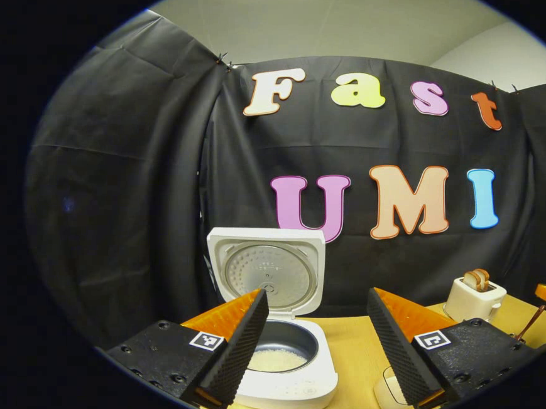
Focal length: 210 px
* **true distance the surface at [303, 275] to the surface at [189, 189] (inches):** 23.3
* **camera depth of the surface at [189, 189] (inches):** 30.1
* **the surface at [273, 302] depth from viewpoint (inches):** 17.2
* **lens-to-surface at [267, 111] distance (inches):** 33.3
